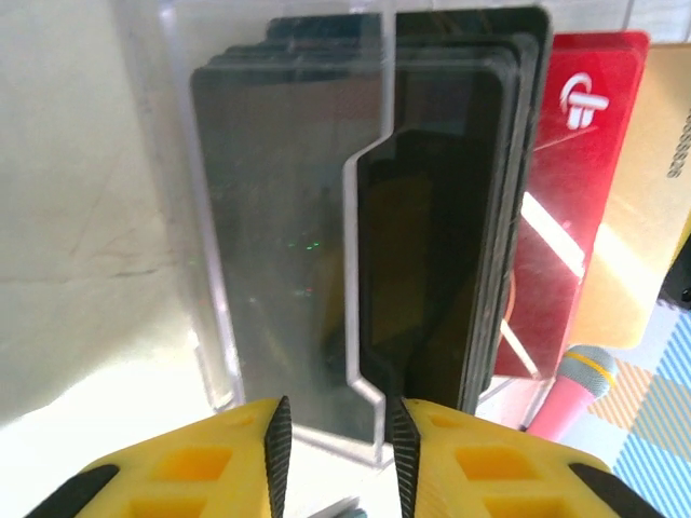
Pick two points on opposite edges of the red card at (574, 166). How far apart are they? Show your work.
Real span ≈ 8.7 cm
Opposite edges: (529, 376), (603, 33)
Span in the image = √((603 - 529)² + (376 - 33)²) = 351 px
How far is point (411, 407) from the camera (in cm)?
8.2
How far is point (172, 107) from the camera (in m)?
0.087
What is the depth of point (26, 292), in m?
0.078
